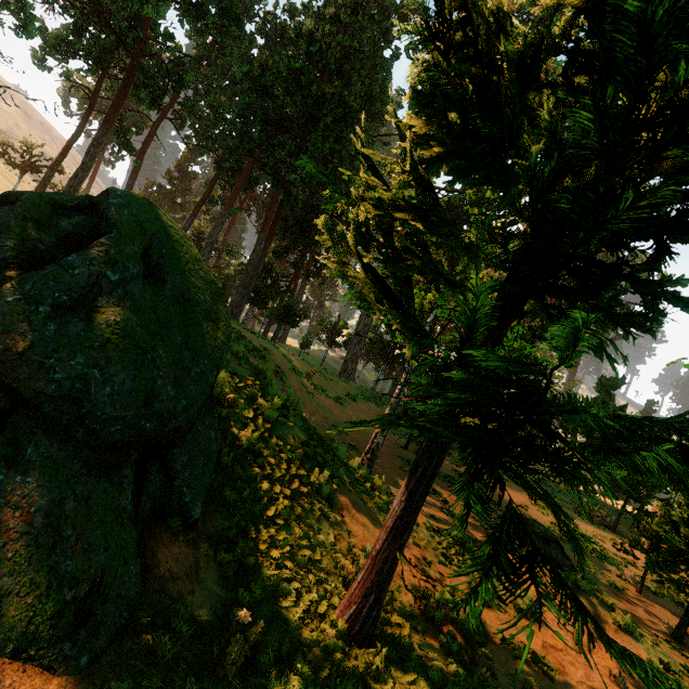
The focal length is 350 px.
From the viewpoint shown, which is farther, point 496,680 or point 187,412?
point 496,680

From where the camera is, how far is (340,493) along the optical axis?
357 inches

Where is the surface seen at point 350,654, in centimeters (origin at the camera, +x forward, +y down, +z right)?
(525, 471, 9)

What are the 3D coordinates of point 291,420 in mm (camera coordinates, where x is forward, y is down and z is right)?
(9681, 2143, -1469)

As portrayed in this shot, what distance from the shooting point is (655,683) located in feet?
5.60

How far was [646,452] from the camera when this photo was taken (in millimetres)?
2784

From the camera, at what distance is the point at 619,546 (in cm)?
2043

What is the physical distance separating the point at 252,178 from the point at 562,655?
35876 mm

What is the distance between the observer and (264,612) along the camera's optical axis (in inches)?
203

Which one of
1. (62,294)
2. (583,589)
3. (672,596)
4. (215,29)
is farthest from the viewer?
(215,29)

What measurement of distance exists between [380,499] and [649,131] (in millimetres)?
9633

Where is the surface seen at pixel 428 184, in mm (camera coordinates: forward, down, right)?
(5061, -2325, 1224)

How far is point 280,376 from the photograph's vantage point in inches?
685

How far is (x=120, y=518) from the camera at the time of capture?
4.16m

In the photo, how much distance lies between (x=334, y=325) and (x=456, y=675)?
41.8 meters

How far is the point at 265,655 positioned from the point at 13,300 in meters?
5.33

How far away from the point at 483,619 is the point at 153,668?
22.0 ft

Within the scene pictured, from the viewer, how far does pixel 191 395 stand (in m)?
5.41

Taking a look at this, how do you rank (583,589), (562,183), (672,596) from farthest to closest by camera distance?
(672,596)
(583,589)
(562,183)

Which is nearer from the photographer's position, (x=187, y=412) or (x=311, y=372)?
(x=187, y=412)

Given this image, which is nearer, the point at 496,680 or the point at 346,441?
the point at 496,680

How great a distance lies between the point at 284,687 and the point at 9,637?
120 inches

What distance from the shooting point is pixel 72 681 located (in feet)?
10.4
